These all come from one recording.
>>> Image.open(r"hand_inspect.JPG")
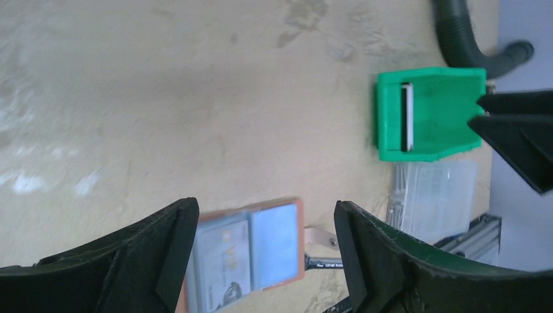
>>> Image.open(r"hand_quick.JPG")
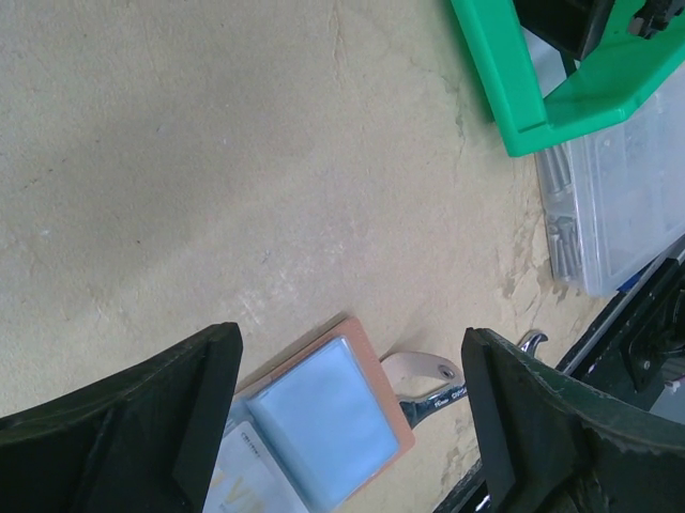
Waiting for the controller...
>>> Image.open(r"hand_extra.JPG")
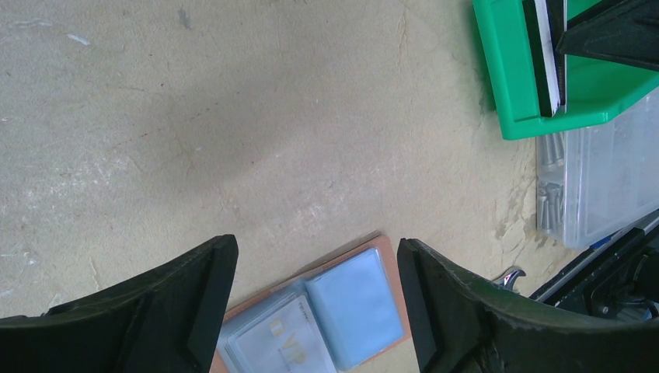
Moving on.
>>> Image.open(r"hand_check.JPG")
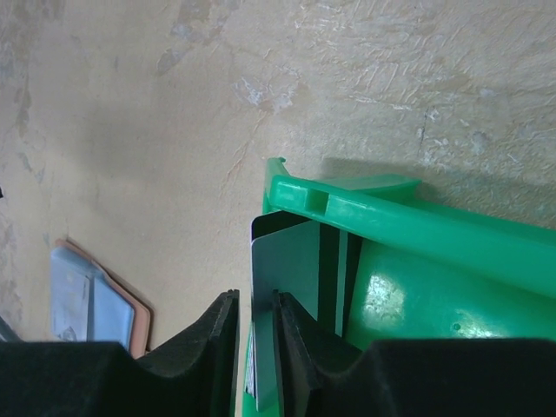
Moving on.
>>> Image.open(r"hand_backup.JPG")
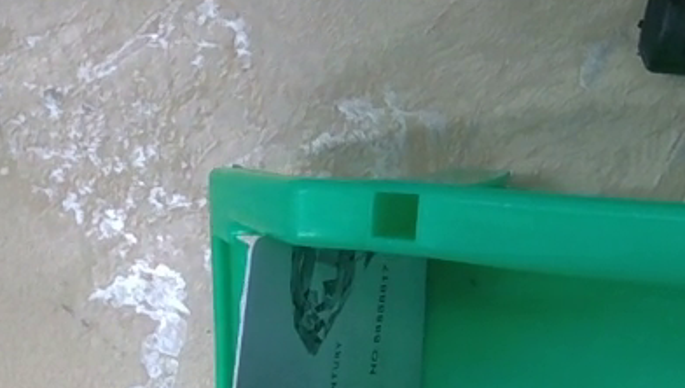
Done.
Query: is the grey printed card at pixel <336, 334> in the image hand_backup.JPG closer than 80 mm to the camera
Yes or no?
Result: No
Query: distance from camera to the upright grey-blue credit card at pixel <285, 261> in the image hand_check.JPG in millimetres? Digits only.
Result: 147
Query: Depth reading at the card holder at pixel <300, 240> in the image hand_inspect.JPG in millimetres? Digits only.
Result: 350
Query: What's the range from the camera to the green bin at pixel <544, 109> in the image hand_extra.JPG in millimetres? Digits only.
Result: 252
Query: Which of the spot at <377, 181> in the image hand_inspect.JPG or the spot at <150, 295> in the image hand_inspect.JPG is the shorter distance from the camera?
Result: spot at <150, 295> in the image hand_inspect.JPG
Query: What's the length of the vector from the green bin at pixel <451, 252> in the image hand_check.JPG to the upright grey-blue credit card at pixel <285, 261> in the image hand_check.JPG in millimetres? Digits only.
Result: 68
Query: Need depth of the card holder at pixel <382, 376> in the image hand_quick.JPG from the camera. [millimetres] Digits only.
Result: 279
